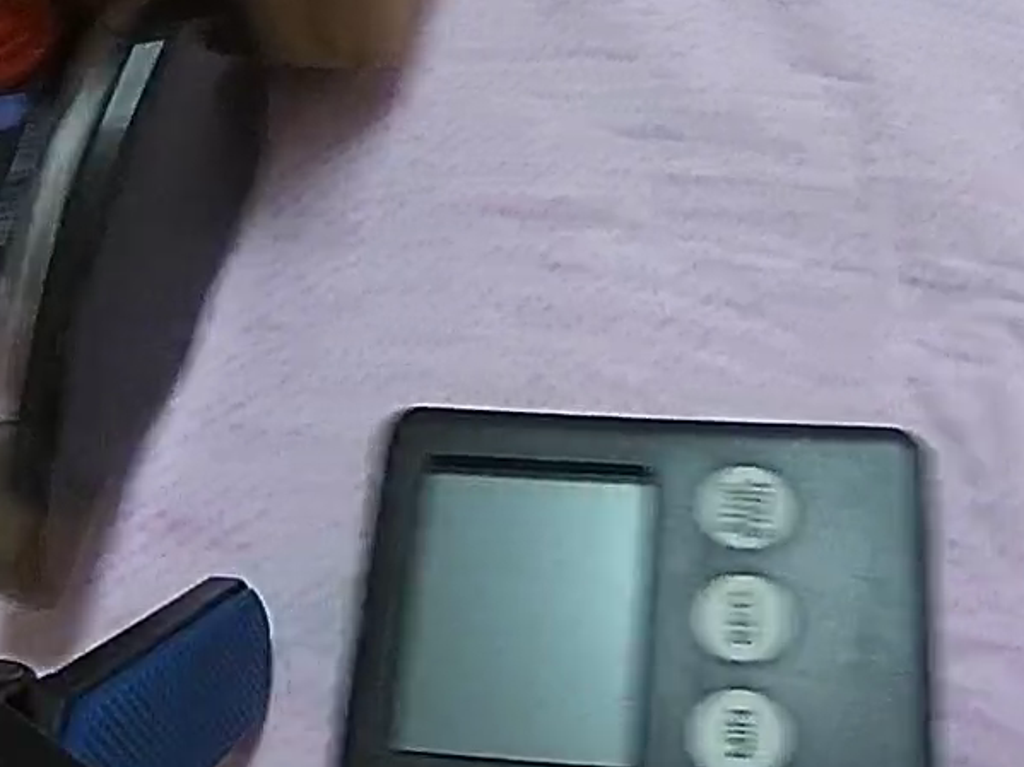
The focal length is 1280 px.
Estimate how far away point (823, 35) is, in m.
0.20
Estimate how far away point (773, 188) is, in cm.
18.6
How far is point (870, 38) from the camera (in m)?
0.20
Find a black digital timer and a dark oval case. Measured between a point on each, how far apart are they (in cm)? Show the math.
Black digital timer: pixel (636, 624), depth ≈ 14.4 cm
Dark oval case: pixel (115, 316), depth ≈ 15.0 cm
Offset in the image plane ≈ 7.5 cm
Depth offset = 15.0 − 14.4 = 0.6 cm
Straight-line distance = √(offset in the image plane² + depth offset²) = √(7.5² + 0.6²) = 7.5 cm
